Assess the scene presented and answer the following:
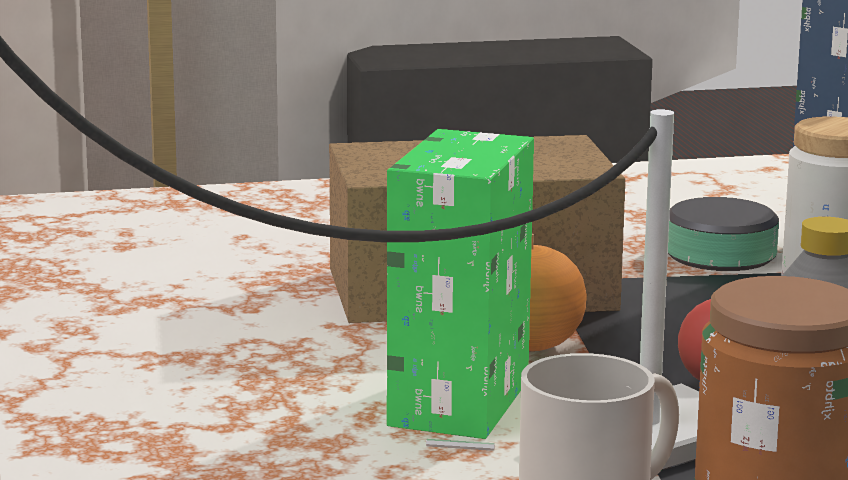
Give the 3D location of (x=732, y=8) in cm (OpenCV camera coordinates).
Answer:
(95.8, -71.9, 624.2)

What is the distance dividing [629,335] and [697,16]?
4.793m

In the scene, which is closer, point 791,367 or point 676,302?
point 791,367

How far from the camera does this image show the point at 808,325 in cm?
98.8

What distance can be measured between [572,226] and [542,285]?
97mm

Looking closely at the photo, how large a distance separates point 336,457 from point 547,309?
202 millimetres

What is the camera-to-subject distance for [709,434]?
1028 mm

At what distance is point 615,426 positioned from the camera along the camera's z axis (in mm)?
1022

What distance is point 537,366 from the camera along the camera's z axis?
1067 millimetres

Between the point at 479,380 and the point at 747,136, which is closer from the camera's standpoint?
the point at 479,380

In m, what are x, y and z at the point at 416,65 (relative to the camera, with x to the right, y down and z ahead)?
(-0.017, -0.390, 4.489)

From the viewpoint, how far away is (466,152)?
1201mm

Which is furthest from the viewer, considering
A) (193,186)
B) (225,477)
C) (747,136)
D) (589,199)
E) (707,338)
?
(747,136)

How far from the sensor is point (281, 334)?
1.365 m

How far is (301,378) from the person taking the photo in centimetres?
128.9

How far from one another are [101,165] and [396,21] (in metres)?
1.038

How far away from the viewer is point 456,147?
3.974 ft
